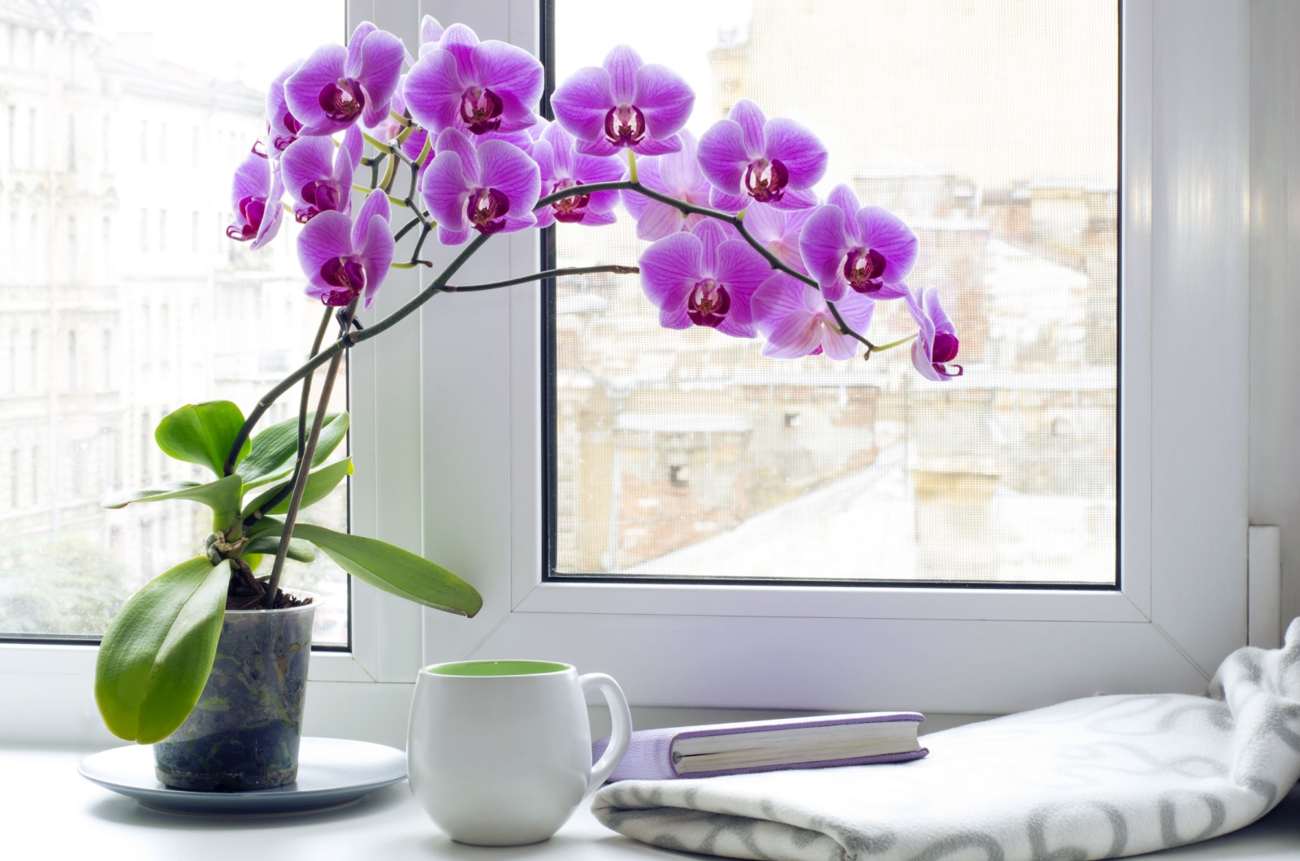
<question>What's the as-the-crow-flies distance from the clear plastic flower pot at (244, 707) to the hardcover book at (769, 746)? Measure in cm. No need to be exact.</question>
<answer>30 cm</answer>
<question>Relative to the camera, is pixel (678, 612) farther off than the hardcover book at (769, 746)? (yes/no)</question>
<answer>yes</answer>
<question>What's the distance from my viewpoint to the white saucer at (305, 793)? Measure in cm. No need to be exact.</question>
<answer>92 cm</answer>
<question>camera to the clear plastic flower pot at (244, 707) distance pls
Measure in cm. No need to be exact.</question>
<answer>92 cm</answer>
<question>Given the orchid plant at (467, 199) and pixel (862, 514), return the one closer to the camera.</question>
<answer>the orchid plant at (467, 199)</answer>
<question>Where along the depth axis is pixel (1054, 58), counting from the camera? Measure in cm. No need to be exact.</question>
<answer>110 cm</answer>
